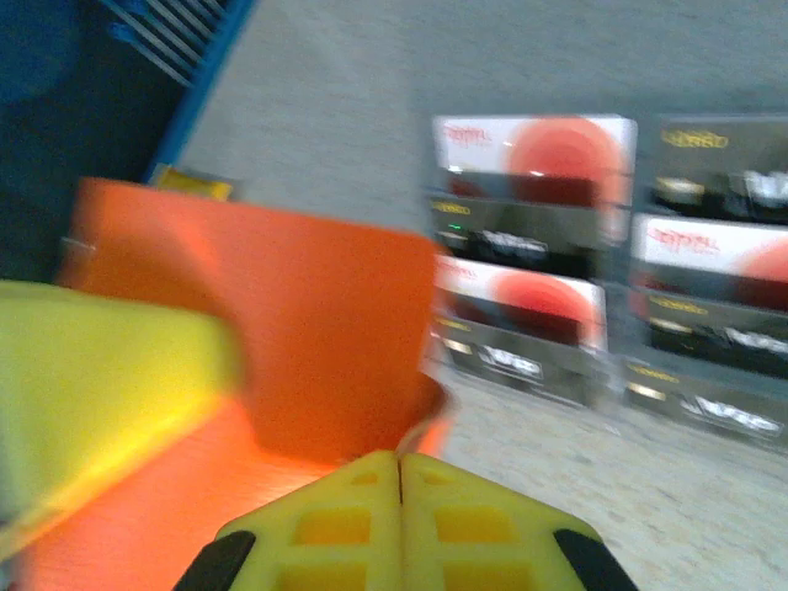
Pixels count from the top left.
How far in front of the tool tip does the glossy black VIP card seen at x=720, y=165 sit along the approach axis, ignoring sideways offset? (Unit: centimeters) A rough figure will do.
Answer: Approx. 10cm.
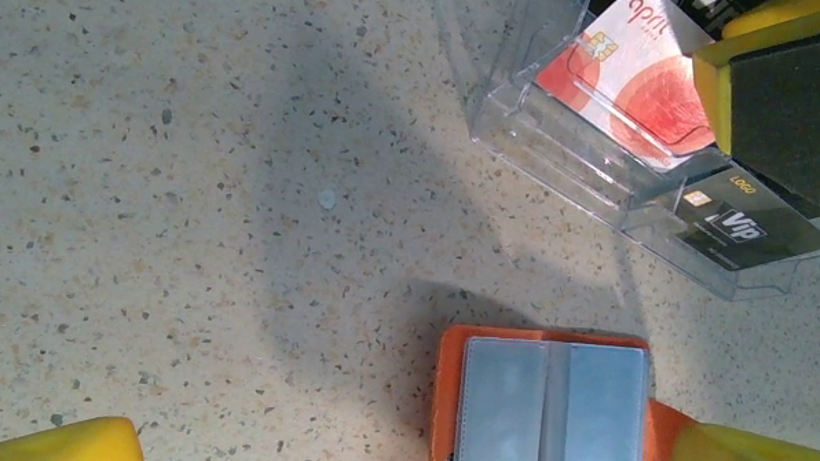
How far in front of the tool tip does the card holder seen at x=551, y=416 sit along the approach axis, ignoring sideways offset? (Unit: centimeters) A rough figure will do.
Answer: Approx. 11cm.
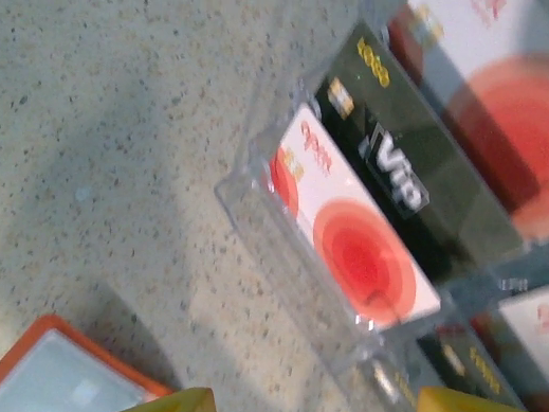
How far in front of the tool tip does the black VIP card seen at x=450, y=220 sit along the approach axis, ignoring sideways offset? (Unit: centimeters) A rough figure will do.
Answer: Approx. 6cm.
